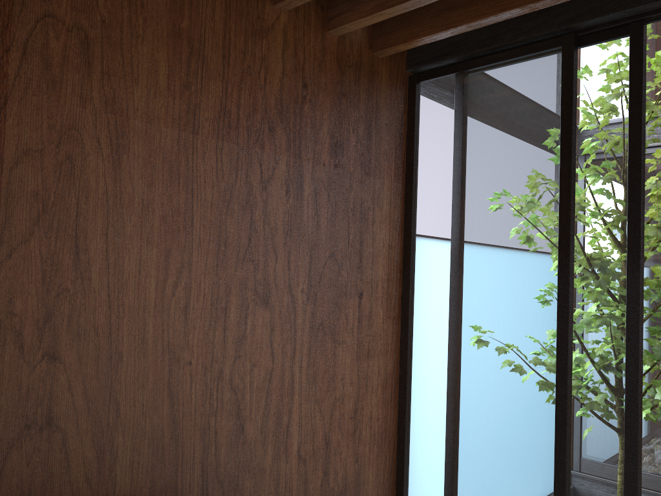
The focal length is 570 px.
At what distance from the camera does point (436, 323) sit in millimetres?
2517

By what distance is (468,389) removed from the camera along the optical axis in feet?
7.84

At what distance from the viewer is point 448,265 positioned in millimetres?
2492

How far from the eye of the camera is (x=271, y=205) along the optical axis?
2069 millimetres

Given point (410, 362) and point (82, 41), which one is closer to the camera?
point (82, 41)

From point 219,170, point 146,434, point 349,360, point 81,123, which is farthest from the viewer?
point 349,360

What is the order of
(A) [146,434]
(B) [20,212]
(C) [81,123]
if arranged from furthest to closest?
(A) [146,434] > (C) [81,123] > (B) [20,212]

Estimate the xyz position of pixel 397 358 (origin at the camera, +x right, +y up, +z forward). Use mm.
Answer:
(265, -490, 2611)

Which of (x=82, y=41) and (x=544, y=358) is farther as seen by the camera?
(x=544, y=358)

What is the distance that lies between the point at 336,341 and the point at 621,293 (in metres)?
1.08

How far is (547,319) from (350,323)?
0.77 metres

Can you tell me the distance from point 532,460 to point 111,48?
2033 millimetres

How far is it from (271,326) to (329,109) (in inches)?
35.1

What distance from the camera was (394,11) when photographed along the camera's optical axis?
6.85ft

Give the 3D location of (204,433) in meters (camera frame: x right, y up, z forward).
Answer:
(-0.44, -0.59, 1.86)

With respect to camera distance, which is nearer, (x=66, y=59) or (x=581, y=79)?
(x=66, y=59)

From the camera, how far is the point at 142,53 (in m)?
1.71

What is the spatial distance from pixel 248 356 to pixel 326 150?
86 cm

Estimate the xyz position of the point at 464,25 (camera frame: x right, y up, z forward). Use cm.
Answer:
(48, 86, 218)

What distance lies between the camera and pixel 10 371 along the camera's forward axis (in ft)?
4.73

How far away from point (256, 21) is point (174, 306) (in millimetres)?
1036

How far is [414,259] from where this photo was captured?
262 centimetres

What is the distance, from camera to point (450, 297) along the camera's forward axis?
248cm
